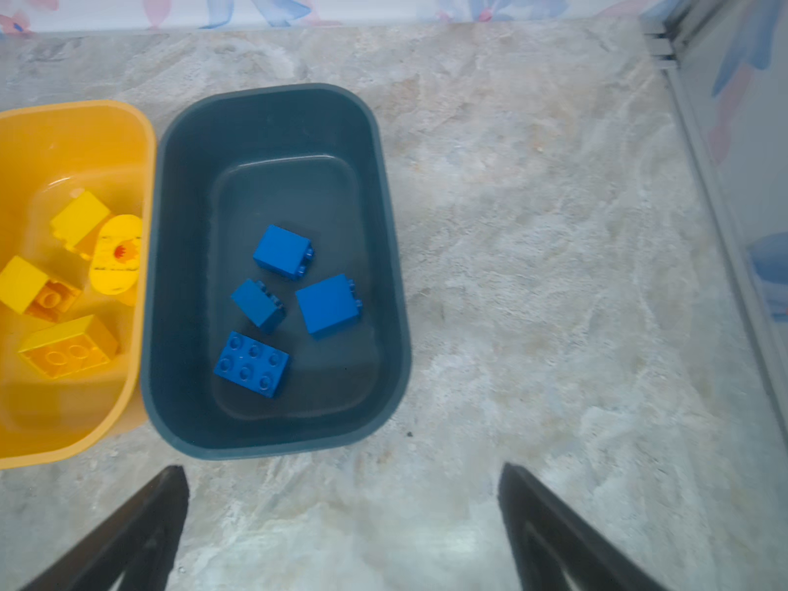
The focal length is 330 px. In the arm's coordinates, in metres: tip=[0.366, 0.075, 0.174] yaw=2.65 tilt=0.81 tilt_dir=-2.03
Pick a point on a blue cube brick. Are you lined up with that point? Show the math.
Blue cube brick: pixel (251, 364)
Going straight down, the gripper lands at: (346, 445)
Offset right in the picture ≈ -0.069 m
Offset up in the picture ≈ 0.053 m
Picture right, in the arm's axes = (cos(yaw), sin(yaw)) = (cos(2.65), sin(2.65)) = (-0.882, 0.472)
Picture up, in the arm's axes = (-sin(yaw), cos(yaw)) = (-0.472, -0.882)
Move = offset right · picture right + offset up · picture up = -0.069 · (-0.882, 0.472) + 0.053 · (-0.472, -0.882) = (0.036, -0.079) m
Target = tip + move = (0.366, 0.075) + (0.036, -0.079) = (0.402, -0.004) m
Length of the move = √(0.036² + (-0.079)²) = 0.087 m
Lined up (within 0.02 m)? 0.087 ≥ 0.02, so no
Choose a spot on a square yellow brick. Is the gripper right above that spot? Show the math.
Square yellow brick: pixel (78, 345)
Going straight down, the gripper lands at: (346, 445)
Offset right in the picture ≈ -0.194 m
Offset up in the picture ≈ 0.064 m
Picture right, in the arm's axes = (cos(yaw), sin(yaw)) = (cos(2.65), sin(2.65)) = (-0.882, 0.472)
Picture up, in the arm's axes = (-sin(yaw), cos(yaw)) = (-0.472, -0.882)
Move = offset right · picture right + offset up · picture up = -0.194 · (-0.882, 0.472) + 0.064 · (-0.472, -0.882) = (0.141, -0.148) m
Target = tip + move = (0.366, 0.075) + (0.141, -0.148) = (0.507, -0.073) m
Length of the move = √(0.141² + (-0.148)²) = 0.204 m
Lined up (within 0.02 m)? 0.204 ≥ 0.02, so no
